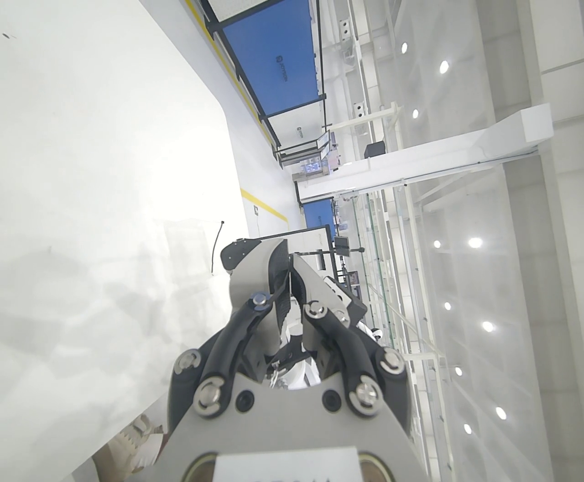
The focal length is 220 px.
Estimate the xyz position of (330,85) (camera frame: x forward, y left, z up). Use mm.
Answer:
(4144, -834, 3439)

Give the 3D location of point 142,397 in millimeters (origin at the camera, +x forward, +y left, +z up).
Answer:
(219, 159, -154)

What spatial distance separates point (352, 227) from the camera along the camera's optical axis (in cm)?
479.3

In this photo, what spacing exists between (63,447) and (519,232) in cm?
368.9

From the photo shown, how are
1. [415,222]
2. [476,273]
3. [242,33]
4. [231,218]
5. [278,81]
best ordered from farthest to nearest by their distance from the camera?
[415,222]
[476,273]
[278,81]
[242,33]
[231,218]

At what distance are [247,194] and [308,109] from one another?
1.798 meters

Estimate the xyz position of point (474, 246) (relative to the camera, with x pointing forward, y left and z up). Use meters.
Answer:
(3.076, -2.796, 0.129)

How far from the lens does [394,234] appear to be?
4646 mm

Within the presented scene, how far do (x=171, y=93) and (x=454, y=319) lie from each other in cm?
488.4

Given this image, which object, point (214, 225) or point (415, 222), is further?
point (415, 222)

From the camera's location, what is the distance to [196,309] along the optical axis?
1.065 ft

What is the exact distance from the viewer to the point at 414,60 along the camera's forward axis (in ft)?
11.844

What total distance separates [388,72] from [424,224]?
10.417 feet

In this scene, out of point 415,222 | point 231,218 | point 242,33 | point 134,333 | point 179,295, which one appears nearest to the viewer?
point 134,333

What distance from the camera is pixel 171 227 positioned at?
1.007 ft

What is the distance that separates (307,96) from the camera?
2616mm

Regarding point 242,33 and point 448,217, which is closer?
point 242,33

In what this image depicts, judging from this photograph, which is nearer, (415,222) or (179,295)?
(179,295)

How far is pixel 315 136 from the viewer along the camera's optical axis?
344.6 cm

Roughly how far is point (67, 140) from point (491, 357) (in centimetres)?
454.8

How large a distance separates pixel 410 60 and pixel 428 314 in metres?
4.867

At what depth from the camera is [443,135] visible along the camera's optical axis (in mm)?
3234

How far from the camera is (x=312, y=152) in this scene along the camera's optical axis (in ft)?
11.899
